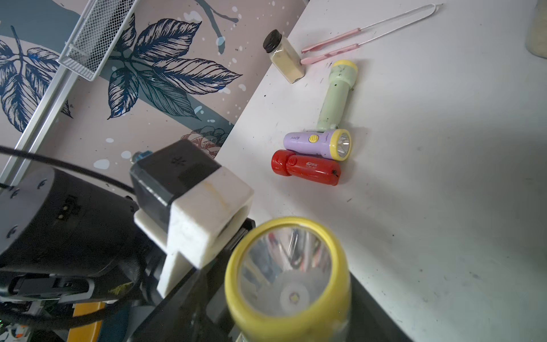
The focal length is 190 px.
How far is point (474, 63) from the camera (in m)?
0.238
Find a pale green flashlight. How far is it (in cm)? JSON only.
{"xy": [342, 76], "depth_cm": 32.1}
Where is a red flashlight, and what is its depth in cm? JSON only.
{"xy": [320, 170], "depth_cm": 29.0}
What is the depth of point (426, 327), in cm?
18.7
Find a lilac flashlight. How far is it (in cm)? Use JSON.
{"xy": [329, 144], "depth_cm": 28.5}
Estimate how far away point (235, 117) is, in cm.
66.4
